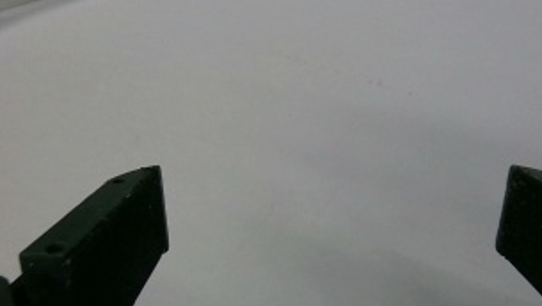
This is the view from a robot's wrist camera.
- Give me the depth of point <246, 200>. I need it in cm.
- Roughly 15.6 cm
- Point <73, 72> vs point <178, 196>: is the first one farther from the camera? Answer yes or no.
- Yes
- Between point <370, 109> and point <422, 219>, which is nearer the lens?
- Point <422, 219>
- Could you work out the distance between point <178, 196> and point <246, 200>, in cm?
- Roughly 2.9 cm
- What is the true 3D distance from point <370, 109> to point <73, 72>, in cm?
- Roughly 17.1 cm
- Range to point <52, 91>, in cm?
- Roughly 22.2 cm
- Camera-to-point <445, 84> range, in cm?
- Roughly 17.6 cm
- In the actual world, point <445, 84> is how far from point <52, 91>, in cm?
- Roughly 20.8 cm
